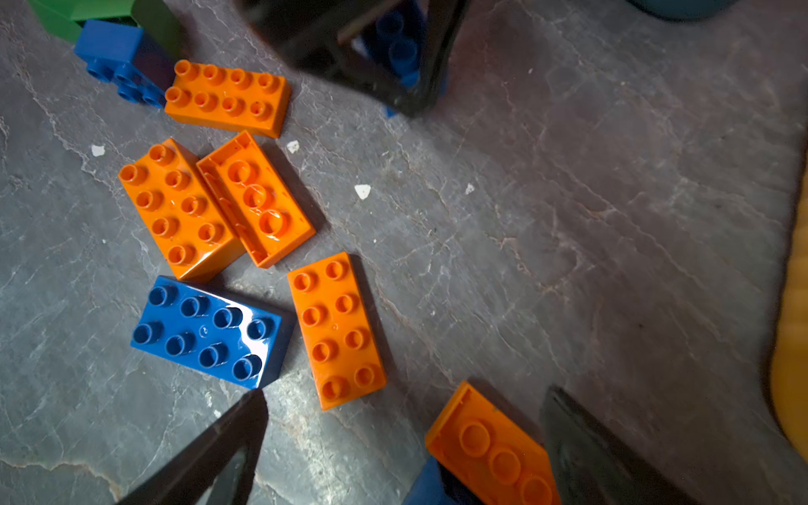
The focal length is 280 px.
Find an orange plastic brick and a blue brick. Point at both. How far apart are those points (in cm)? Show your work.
Orange plastic brick: pixel (338, 337), depth ≈ 13.6 cm
Blue brick: pixel (223, 337), depth ≈ 12.9 cm
Offset in the image plane ≈ 5.0 cm
Depth offset = 13.6 - 12.9 = 0.7 cm
Straight-line distance = √(offset in the image plane² + depth offset²) = √(5.0² + 0.7²) = 5.0 cm
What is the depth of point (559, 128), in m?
0.16
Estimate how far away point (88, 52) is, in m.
0.14
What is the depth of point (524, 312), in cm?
14.6
